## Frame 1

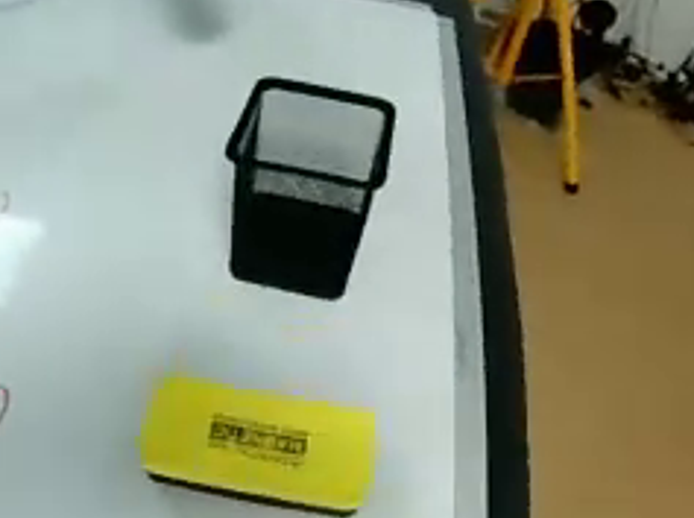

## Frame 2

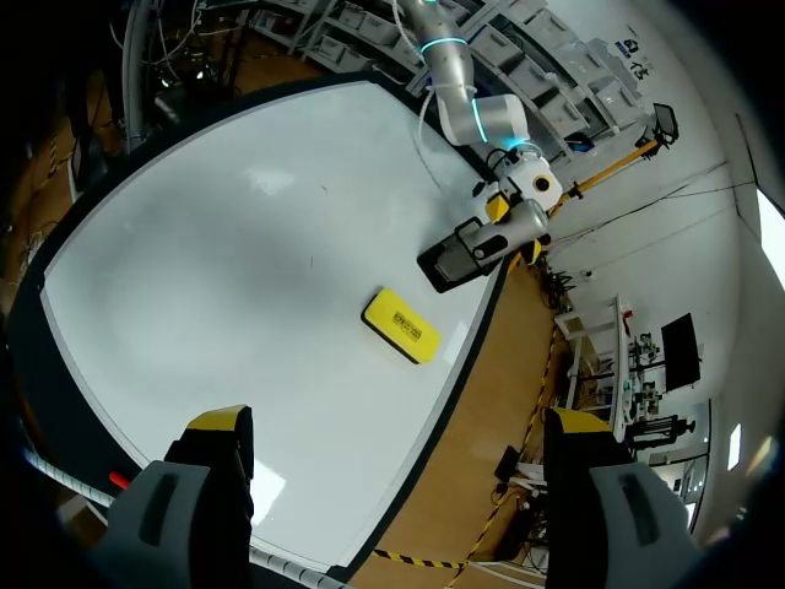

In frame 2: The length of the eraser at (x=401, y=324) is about 11.4 cm.
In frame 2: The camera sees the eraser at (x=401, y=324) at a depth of 33.5 cm.
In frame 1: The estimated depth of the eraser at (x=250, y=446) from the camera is 27.9 cm.
